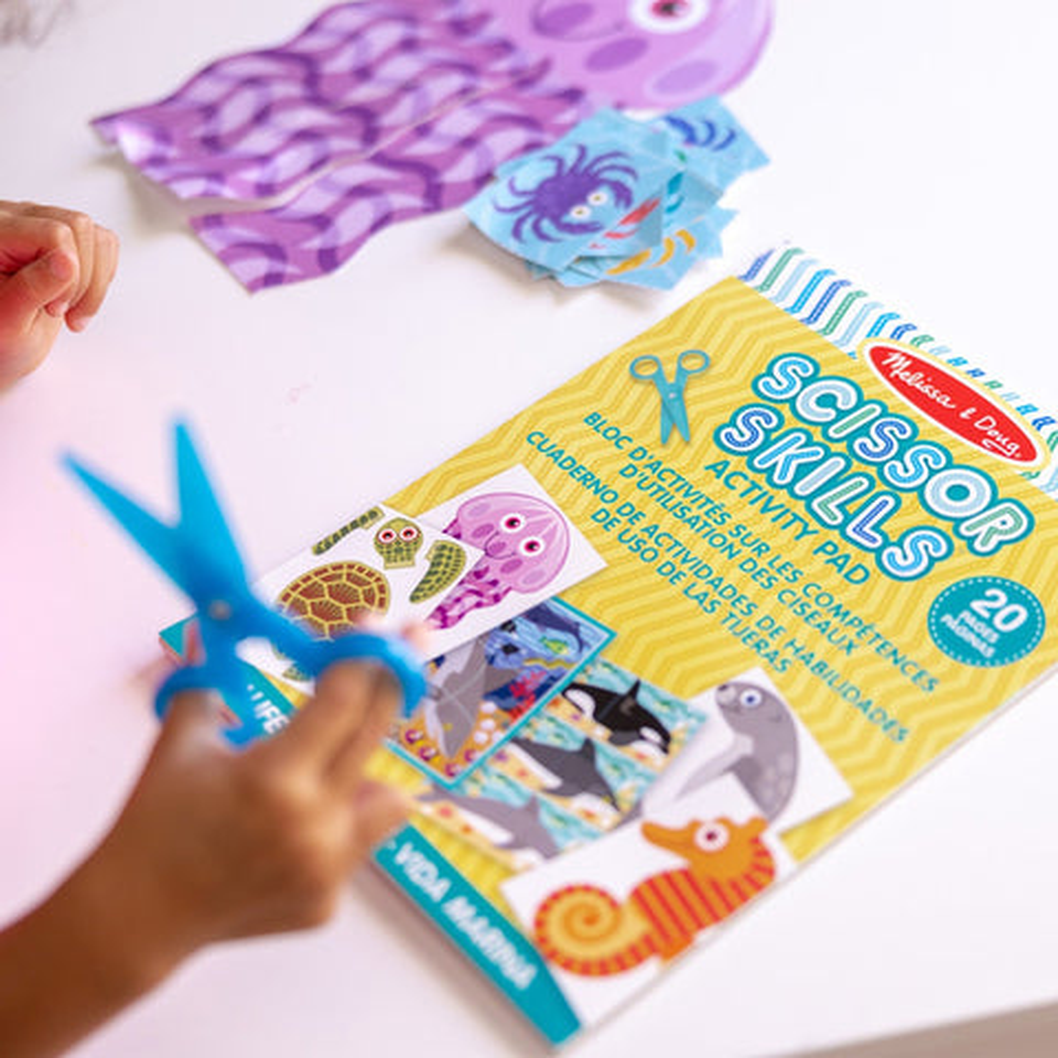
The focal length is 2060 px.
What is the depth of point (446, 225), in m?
0.855
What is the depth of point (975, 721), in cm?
65.2
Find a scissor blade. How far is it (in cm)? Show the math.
Pixel: (203, 510)
Edges: (177, 424), (241, 583)
Size in the image = √((241 − 177)² + (583 − 424)²) = 171 px
Actual size ≈ 4.8 cm
Distance from the camera = focal length × actual size ÷ size in the image = 2060 × 4.8 ÷ 171 = 57.8 cm
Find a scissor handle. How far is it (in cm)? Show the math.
Pixel: (309, 664)
Edges: (155, 699), (417, 657)
Size in the image = √((417 − 155)² + (699 − 657)²) = 265 px
Actual size ≈ 7.4 cm
Distance from the camera = focal length × actual size ÷ size in the image = 2060 × 7.4 ÷ 265 = 57.5 cm
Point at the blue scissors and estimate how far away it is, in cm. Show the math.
Pixel: (230, 600)
Edges: (67, 459), (411, 710)
Size in the image = √((411 − 67)² + (710 − 459)²) = 426 px
Actual size ≈ 12.0 cm
Distance from the camera = focal length × actual size ÷ size in the image = 2060 × 12.0 ÷ 426 = 58.0 cm
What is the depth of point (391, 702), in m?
0.565
